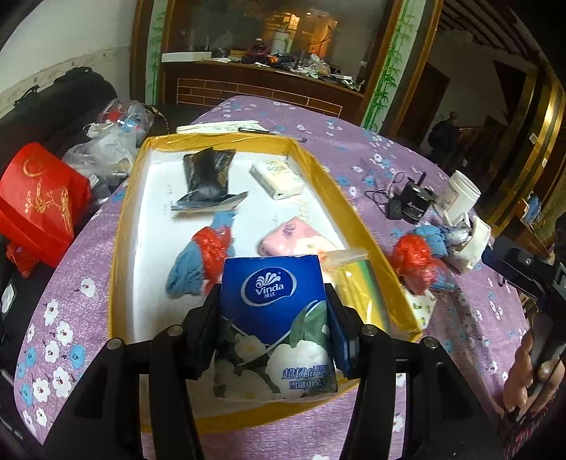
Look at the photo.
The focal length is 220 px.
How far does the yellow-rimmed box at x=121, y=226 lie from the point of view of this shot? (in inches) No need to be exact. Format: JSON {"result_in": 6}
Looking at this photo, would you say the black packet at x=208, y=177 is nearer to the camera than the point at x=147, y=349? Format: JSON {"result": false}
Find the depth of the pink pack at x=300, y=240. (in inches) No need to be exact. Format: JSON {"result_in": 8}
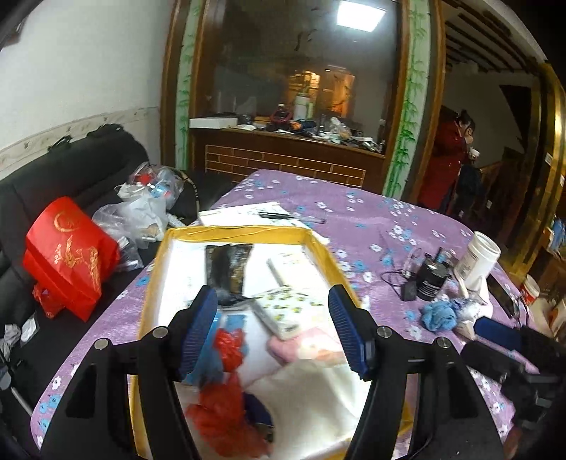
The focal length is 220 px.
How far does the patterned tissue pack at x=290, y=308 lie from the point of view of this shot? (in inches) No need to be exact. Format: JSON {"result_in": 8}
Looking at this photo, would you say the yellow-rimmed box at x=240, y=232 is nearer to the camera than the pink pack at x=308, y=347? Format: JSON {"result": false}
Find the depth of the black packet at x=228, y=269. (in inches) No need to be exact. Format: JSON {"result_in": 10}
